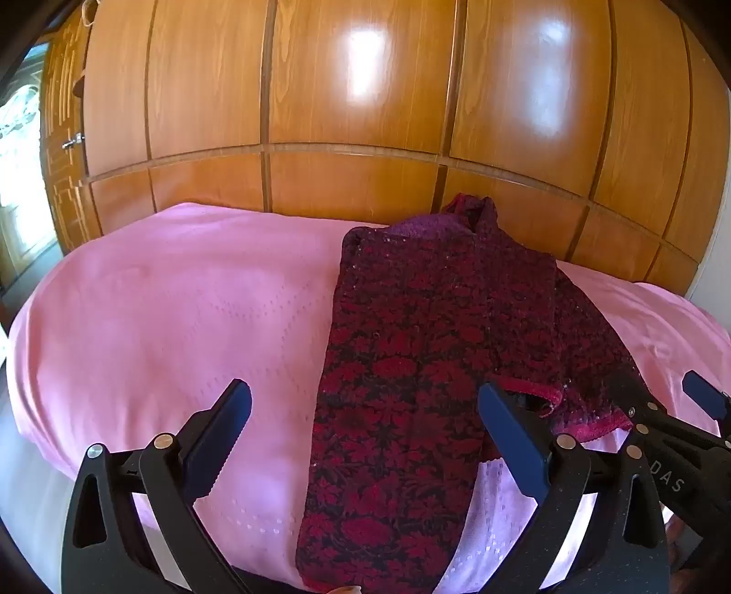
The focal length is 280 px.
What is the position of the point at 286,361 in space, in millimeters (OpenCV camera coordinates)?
(-73, 54, 250)

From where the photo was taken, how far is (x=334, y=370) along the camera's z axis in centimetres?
20.6

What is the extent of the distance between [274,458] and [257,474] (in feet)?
0.059

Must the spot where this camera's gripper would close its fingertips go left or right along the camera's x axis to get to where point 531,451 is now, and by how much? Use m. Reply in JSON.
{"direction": "right", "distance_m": 0.050}

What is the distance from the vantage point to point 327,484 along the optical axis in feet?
0.475

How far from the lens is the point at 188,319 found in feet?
0.903

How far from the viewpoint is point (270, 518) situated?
140mm

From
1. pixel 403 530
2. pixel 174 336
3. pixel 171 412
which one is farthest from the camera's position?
pixel 174 336

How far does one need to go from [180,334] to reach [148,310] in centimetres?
7.9

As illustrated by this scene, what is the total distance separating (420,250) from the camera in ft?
1.148

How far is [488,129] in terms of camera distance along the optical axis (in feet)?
1.330

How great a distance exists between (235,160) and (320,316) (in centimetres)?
43.3

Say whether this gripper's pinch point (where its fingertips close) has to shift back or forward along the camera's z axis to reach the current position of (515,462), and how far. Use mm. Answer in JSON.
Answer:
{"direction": "back", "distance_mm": 58}

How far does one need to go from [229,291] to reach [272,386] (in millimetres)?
155

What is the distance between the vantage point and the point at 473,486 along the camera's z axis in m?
0.134

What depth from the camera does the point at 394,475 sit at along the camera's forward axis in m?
0.144

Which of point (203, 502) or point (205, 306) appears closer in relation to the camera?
point (203, 502)

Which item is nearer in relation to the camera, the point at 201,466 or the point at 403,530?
the point at 201,466

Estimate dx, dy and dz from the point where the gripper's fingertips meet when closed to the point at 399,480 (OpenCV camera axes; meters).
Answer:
(0.021, 0.070, 0.011)

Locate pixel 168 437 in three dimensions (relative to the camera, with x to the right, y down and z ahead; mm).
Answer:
(-59, 40, 62)

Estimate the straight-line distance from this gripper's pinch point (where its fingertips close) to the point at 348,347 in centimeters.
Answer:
9.4

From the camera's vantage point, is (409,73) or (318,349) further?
(409,73)

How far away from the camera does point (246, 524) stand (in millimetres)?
132

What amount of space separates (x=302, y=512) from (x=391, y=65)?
0.583 meters

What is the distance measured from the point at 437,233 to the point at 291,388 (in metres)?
0.301

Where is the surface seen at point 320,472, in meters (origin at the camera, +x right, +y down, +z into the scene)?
(-0.028, 0.105, 0.151)

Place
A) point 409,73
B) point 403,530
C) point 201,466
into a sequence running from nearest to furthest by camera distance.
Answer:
point 201,466 < point 403,530 < point 409,73
